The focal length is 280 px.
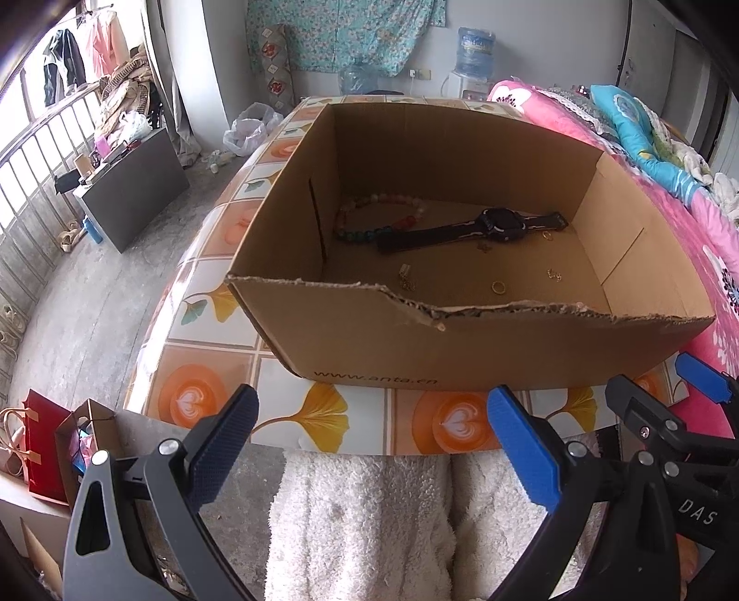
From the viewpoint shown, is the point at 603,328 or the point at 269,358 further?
the point at 269,358

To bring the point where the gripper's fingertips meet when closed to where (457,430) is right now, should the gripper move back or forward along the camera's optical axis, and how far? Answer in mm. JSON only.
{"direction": "forward", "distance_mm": 41}

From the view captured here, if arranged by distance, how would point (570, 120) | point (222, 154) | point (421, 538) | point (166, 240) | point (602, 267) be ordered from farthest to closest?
1. point (222, 154)
2. point (166, 240)
3. point (570, 120)
4. point (602, 267)
5. point (421, 538)

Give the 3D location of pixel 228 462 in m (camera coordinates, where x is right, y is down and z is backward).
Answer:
(-0.047, 0.050, -0.076)

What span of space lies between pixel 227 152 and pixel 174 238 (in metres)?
0.729

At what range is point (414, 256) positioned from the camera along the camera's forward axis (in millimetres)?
250

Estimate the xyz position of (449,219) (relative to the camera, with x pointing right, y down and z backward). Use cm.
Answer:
(8.2, -9.5, -27.7)

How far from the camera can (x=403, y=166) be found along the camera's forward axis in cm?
26.6

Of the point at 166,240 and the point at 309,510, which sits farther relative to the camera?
the point at 166,240

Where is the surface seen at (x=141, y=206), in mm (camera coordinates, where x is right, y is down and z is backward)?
(-1159, -530, -1017)

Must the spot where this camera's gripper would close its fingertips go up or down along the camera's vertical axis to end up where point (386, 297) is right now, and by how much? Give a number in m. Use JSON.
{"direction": "up", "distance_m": 0.039}

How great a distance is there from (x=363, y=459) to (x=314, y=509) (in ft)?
0.179

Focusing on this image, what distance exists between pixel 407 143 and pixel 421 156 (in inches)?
0.79

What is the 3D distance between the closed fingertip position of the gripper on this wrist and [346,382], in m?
0.056

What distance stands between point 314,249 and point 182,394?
0.514 ft

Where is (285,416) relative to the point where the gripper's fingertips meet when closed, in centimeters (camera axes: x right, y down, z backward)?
(-5.7, 3.7, -4.8)

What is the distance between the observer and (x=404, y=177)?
276mm

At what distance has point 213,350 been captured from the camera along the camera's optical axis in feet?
0.671

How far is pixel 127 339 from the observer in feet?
2.506

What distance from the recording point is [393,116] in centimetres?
22.3

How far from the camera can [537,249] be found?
258mm

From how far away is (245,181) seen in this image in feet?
1.119

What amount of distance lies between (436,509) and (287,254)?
212mm

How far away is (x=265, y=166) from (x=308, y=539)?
445 millimetres

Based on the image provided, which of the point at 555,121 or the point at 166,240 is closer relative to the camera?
the point at 555,121

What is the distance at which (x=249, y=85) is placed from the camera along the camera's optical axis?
1.347m

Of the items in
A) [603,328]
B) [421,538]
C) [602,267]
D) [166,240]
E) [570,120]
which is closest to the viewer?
[603,328]
